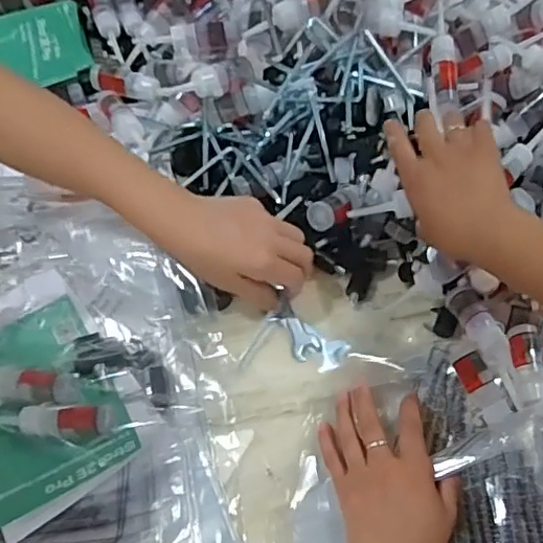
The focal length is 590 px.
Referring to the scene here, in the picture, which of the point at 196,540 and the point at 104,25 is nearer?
the point at 196,540

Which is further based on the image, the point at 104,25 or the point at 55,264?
the point at 104,25

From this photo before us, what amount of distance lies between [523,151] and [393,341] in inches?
9.09

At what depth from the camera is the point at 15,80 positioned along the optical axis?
0.521 meters

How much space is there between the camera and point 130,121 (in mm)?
684

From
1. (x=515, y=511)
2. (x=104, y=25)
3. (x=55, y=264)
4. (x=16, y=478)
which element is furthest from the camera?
(x=104, y=25)

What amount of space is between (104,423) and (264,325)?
0.158m

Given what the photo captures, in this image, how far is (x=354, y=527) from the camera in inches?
16.19

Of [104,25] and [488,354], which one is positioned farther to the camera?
[104,25]

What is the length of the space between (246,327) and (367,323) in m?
0.114

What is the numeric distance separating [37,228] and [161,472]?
25.1 centimetres

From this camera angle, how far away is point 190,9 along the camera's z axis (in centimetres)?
77.2

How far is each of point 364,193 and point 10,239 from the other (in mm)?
322

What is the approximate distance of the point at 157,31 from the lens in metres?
0.780

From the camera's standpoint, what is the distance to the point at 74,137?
0.524 metres

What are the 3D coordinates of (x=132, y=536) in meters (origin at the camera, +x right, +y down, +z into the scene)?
(-0.108, 0.208, 0.450)

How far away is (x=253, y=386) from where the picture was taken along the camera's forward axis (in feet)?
1.689

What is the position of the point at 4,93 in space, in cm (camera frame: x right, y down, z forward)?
(-19.3, -12.5, 51.8)

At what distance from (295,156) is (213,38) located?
0.190 m

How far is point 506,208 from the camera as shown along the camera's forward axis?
399mm

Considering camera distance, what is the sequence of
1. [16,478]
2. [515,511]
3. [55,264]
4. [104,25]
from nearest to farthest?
[515,511]
[16,478]
[55,264]
[104,25]

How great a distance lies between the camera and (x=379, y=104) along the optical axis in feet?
2.066

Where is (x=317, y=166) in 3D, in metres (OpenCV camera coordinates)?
(0.050, -0.096, 0.604)
